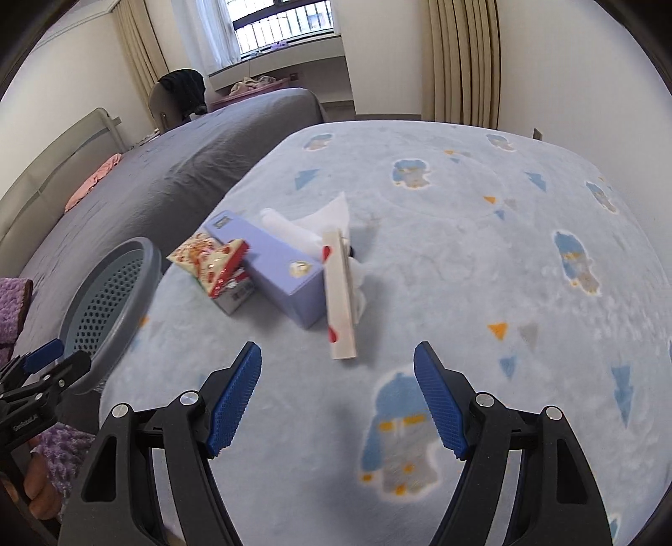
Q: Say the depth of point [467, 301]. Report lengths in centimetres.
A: Maybe 18 centimetres.
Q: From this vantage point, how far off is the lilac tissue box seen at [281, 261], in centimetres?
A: 18 centimetres, roughly.
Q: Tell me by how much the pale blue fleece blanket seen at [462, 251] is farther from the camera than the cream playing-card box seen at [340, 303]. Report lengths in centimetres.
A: About 5 centimetres.
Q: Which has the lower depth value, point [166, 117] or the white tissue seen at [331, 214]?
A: It's the white tissue seen at [331, 214].
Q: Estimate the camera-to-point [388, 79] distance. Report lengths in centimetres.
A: It's roughly 136 centimetres from the lens.
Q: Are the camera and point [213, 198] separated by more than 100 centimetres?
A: nope
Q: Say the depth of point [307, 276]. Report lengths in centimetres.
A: Somewhere near 17 centimetres.
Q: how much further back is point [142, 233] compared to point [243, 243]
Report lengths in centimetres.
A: Point [142, 233] sits 24 centimetres further back.
